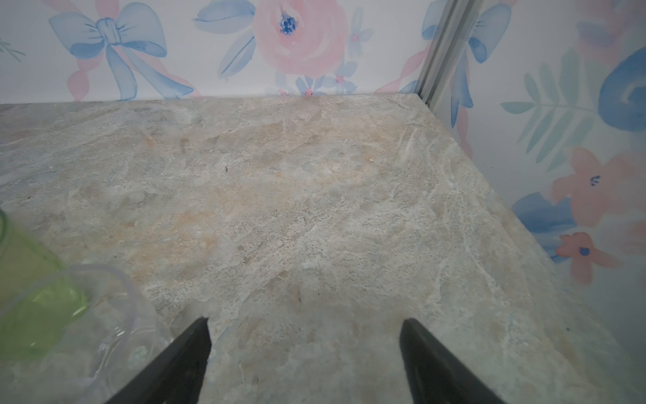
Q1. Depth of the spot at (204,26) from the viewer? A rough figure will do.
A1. Around 33 cm

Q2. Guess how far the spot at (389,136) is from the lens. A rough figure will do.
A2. Around 32 cm

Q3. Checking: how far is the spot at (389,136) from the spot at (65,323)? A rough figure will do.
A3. Around 37 cm

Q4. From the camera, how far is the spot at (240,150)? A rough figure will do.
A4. Around 29 cm

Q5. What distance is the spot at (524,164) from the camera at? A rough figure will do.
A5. Around 28 cm

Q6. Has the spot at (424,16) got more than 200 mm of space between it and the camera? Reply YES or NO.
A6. YES

